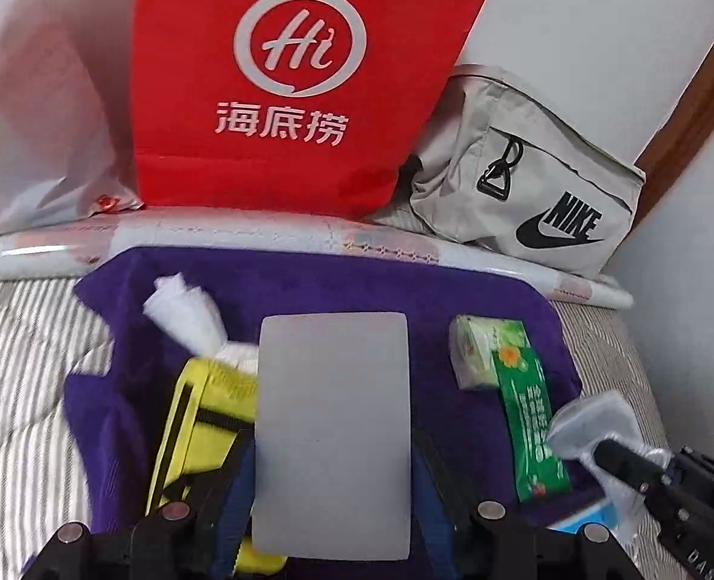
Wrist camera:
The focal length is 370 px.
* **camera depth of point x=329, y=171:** 295mm.
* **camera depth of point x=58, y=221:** 204mm.
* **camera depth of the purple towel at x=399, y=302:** 282mm.
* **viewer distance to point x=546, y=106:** 294mm.
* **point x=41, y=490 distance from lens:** 127mm.
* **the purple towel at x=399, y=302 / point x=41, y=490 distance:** 279mm.
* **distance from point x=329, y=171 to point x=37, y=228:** 234mm.
